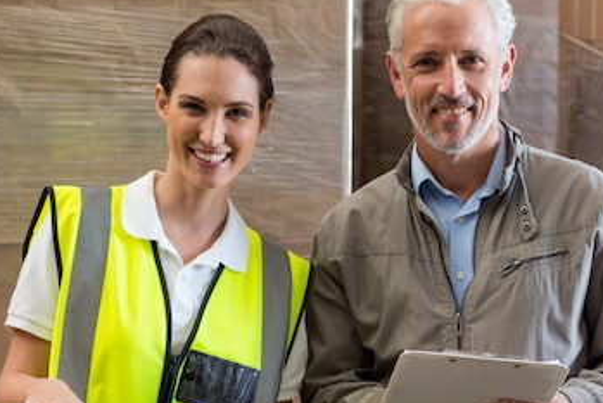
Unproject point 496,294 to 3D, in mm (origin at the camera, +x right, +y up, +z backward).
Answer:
(356, -170, -2712)

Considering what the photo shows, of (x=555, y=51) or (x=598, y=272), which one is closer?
(x=598, y=272)

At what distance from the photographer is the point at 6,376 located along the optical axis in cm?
261

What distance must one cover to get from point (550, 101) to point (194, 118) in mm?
1792

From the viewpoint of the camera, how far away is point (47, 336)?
2.64 meters

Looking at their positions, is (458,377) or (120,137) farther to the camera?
(120,137)

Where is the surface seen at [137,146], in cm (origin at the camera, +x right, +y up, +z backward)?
(-35, 12, -321)

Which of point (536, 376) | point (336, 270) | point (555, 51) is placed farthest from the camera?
point (555, 51)

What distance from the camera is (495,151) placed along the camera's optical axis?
283 cm

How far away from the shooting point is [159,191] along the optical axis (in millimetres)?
2757

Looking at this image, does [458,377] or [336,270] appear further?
[336,270]

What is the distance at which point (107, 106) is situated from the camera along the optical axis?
320cm

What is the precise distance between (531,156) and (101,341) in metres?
0.89

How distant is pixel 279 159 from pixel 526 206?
673 mm

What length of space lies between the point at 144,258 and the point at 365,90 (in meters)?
1.84

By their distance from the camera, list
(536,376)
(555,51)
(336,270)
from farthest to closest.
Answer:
(555,51) → (336,270) → (536,376)

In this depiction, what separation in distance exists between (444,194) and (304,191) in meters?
0.50

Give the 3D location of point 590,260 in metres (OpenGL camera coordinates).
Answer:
(0.53, -0.11, -2.73)

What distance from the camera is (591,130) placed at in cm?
392

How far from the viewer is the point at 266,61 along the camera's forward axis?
2770mm

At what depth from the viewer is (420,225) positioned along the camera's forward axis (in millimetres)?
2811

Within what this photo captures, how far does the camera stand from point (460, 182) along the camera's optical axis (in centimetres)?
282

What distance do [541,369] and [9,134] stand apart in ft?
4.44
